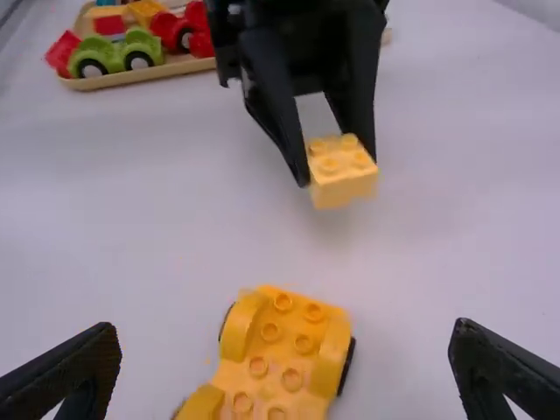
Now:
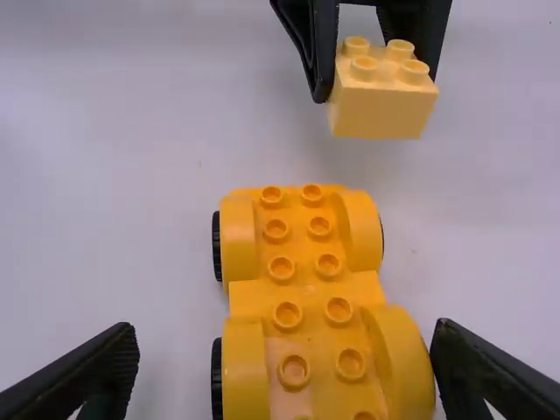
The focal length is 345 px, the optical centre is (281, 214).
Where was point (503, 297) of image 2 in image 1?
hidden
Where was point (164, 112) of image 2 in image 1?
[169, 220]
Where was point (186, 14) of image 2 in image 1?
[164, 115]
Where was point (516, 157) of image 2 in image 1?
[462, 201]
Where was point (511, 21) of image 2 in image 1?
[440, 64]
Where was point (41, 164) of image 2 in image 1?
[80, 293]
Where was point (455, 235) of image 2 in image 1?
[424, 286]
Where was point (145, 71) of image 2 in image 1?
[143, 182]
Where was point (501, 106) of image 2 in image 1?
[444, 153]
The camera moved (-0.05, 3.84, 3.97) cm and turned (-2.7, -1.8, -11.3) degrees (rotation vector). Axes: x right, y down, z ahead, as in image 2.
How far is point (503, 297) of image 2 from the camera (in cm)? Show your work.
In image 1: hidden, so can't triangulate
Estimated depth ~ 13.9 cm
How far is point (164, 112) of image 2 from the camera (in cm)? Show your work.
In image 1: (169, 220)
Lens distortion: small
Corrected for the turn = (169, 220) rotated by (2.7, 1.8, 11.3) degrees = (183, 183)
Shift in y = 183 - 112 = 71 px
Pixels from centre = 183 - 214 = -31 px
Depth = (focal length * move down - pixels from centre * move ahead) / shift = (345 * 3.84 - (-31) * 3.97) / 71 = (1324.8 - (-123.07)) / 71 = 1447.87 / 71 = 20.4 cm
